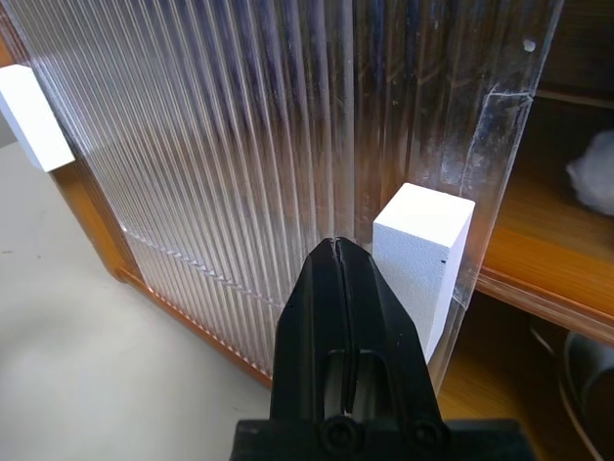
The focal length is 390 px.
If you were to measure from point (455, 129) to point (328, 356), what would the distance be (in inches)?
3.10

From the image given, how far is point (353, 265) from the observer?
9.6 centimetres

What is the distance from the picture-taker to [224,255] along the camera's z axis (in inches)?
10.30

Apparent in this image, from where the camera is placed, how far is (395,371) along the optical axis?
69 millimetres

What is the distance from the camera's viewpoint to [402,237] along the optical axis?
0.10 m

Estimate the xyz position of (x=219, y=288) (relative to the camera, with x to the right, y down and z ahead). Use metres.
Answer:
(-0.073, 0.048, 0.322)

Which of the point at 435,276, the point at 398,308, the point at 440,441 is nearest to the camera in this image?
the point at 440,441

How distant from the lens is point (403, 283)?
11.0 centimetres

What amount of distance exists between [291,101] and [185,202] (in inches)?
5.47

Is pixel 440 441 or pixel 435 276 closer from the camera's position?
pixel 440 441

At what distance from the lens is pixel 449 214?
10.5 centimetres

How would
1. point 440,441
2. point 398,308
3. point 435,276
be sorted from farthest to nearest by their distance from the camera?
point 435,276 > point 398,308 > point 440,441

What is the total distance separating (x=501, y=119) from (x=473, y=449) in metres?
0.08

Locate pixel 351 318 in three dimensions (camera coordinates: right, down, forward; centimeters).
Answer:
(0.8, 1.7, 7.4)

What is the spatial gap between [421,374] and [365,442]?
17mm

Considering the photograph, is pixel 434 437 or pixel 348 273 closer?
pixel 434 437

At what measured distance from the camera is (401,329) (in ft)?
0.24

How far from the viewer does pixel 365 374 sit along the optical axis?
72 millimetres

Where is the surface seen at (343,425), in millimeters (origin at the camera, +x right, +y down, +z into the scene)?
(6, 32, 63)

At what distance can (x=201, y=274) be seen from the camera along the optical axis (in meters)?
0.33

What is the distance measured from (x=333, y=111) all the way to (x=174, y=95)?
0.10 meters

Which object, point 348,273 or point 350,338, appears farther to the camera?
point 348,273
